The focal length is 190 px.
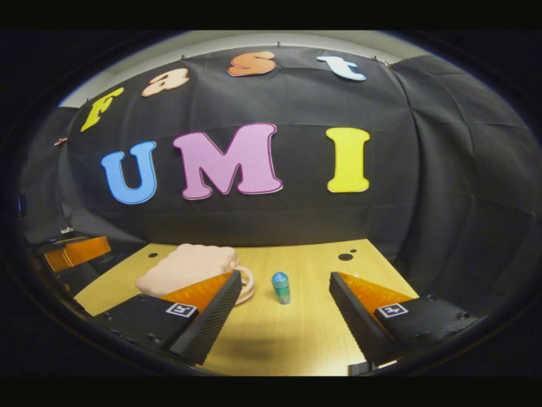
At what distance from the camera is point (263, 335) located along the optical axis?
0.312m

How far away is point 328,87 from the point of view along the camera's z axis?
0.555 meters

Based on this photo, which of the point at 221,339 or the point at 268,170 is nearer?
the point at 221,339

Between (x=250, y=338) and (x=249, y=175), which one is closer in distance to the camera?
(x=250, y=338)

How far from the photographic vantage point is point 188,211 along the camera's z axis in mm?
668

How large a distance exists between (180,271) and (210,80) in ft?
2.567

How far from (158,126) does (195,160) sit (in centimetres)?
26.5

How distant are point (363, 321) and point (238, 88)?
76.9 cm

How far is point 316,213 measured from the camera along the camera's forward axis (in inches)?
26.73

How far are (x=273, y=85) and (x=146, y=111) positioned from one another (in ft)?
1.832

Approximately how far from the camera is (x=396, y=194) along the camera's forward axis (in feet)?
2.132

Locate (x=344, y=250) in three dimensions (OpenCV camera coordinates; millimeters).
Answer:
(297, 216, 672)

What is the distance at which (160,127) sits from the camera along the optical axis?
1.889 feet

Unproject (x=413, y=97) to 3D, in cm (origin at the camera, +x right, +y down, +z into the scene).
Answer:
(71.4, -63.1, 54.5)

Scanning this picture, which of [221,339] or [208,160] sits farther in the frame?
[208,160]

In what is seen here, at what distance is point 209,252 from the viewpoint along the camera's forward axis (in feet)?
1.811

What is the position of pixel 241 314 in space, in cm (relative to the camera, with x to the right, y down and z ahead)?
(-8.4, 33.1, 39.0)

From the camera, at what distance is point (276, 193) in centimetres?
64.7

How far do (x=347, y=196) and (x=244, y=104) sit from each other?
1.816 feet

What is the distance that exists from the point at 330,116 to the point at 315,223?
0.479 metres

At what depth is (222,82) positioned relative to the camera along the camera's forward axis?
545mm
